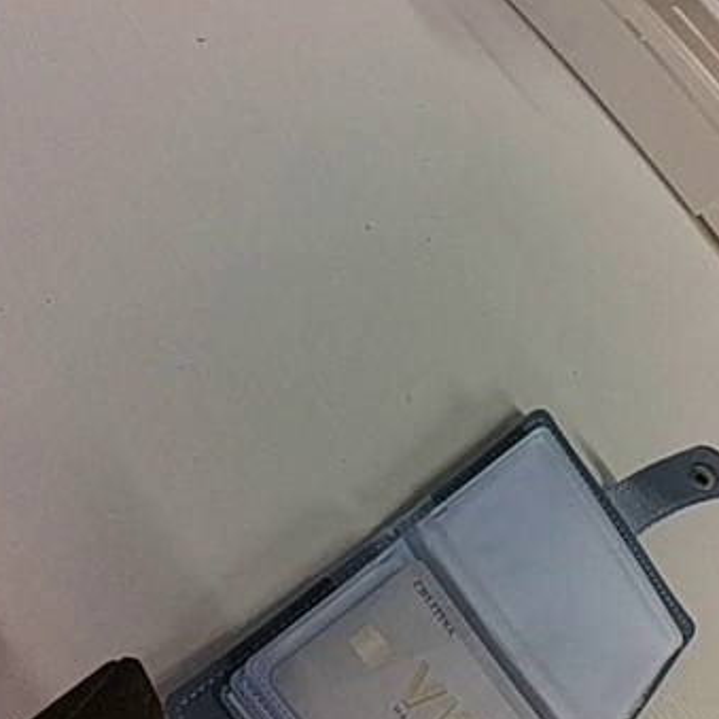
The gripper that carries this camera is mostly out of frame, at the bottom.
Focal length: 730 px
**Question:** After a 0.03 metres push forward along its pointing axis, is the end effector still shy of the grey VIP card? Answer yes or no.
**Answer:** Yes.

**Question:** left or right of the jaws: the grey VIP card
Answer in a sentence.
**Answer:** To bring the tool in line with the grey VIP card, nudge it left.

